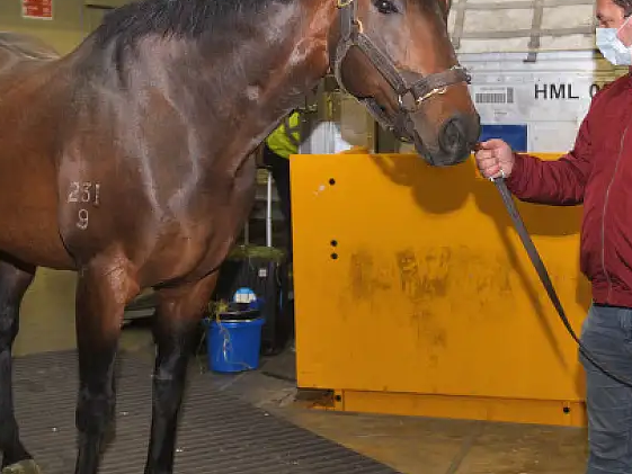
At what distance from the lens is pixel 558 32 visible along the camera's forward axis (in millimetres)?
5950

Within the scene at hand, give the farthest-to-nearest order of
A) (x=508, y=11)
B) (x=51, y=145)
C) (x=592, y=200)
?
1. (x=508, y=11)
2. (x=51, y=145)
3. (x=592, y=200)

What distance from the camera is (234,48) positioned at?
3.27 metres

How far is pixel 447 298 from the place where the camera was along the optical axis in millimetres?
5169

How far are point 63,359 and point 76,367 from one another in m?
0.25

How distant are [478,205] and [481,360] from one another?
2.35 feet

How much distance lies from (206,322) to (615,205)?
3.74 m

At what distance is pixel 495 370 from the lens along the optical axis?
5.12 m

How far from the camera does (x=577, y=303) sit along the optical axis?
5.01 metres

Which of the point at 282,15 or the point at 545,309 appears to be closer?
the point at 282,15

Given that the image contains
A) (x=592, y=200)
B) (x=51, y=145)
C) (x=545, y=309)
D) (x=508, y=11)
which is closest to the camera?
(x=592, y=200)

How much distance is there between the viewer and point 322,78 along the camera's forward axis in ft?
10.8

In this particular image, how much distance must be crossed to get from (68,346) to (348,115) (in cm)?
225

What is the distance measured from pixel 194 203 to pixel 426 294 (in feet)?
6.98

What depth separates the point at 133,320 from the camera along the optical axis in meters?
7.42

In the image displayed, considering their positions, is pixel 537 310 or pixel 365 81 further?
pixel 537 310

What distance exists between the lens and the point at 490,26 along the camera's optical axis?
6.17 metres

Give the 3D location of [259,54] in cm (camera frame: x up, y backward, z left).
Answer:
(53, -325, 16)

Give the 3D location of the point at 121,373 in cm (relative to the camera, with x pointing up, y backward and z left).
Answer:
(-74, -609, 106)

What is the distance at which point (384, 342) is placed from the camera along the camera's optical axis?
17.3 feet

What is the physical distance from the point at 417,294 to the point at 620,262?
7.73 ft

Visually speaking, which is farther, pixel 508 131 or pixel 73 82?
pixel 508 131

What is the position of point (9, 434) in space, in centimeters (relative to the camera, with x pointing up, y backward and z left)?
(-78, -441, 121)
